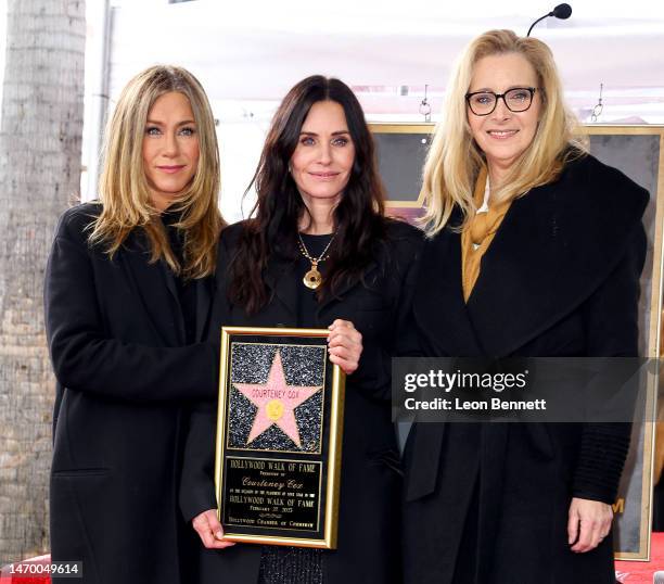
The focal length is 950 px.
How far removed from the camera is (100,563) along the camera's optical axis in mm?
2838

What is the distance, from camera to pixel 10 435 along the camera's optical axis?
16.7ft

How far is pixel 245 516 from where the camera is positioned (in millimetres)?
2652

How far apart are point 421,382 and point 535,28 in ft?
5.73

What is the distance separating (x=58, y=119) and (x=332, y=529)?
3.26 metres

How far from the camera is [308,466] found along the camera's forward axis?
2.61m

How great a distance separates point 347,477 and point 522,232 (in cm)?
86

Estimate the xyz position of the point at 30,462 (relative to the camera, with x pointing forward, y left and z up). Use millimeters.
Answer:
(5105, 1623, -921)

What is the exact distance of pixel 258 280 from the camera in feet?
9.29

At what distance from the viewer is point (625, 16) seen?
378 centimetres

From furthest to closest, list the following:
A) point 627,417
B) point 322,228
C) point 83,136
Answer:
point 83,136, point 322,228, point 627,417

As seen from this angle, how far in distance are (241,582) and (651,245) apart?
2.05 meters

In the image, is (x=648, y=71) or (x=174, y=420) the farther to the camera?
(x=648, y=71)

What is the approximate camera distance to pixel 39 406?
201 inches

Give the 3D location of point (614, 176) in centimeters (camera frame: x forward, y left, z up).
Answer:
(268, -80, 33)

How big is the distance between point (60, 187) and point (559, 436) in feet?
11.1

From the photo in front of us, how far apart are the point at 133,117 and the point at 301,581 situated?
1.52 m

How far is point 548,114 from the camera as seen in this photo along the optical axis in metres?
2.76

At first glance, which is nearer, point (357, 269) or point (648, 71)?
point (357, 269)

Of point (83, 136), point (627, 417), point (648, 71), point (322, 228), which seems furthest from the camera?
point (83, 136)

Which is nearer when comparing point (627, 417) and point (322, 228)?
point (627, 417)

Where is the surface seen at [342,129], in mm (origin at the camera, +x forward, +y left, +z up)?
(2922, -32, 500)

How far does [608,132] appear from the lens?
3746 millimetres
